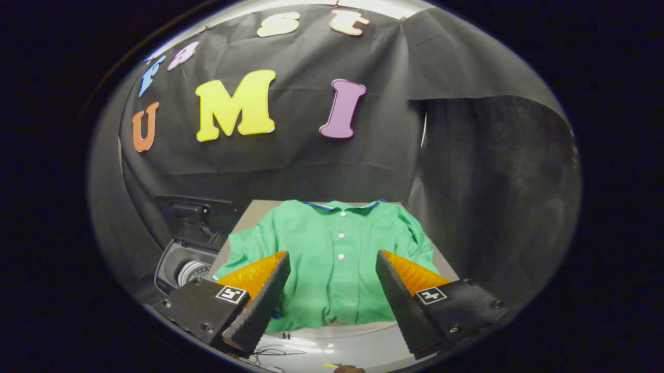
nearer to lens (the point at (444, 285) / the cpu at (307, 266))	Not in this picture.
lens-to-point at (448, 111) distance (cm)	44.4
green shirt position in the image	(332, 259)
